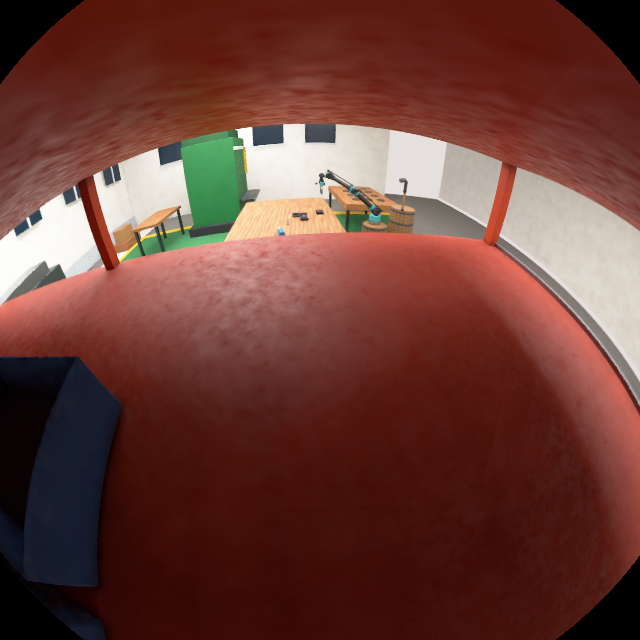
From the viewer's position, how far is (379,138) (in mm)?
6013

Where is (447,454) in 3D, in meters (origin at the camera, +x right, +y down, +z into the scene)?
(0.248, 0.262, 0.370)

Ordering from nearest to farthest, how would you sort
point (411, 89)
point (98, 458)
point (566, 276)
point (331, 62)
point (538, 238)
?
point (331, 62), point (411, 89), point (98, 458), point (566, 276), point (538, 238)

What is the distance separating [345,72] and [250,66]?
4.46 inches

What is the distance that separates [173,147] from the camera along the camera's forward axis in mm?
5177

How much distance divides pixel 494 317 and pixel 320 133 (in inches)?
301.99

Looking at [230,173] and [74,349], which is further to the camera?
[230,173]

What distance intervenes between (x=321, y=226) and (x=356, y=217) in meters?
3.576

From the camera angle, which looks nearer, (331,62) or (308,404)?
(331,62)

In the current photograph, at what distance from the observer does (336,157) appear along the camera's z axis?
6386 mm

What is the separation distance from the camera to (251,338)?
0.605 m

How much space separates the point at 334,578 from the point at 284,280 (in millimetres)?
817

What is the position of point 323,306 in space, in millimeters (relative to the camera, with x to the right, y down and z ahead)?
(10, -40, 706)

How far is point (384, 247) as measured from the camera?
1.037 m

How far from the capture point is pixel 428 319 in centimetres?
66.6

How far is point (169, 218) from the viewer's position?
22.087 ft

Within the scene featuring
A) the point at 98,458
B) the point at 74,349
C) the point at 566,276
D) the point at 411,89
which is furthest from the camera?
the point at 566,276

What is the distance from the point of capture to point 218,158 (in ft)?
13.029

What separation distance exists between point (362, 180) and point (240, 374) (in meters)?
8.205

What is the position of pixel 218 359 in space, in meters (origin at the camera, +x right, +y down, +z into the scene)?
(-0.250, 0.097, 0.549)

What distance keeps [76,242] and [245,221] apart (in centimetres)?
552.2

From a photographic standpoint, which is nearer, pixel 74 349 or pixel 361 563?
pixel 361 563

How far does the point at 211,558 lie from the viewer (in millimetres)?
221
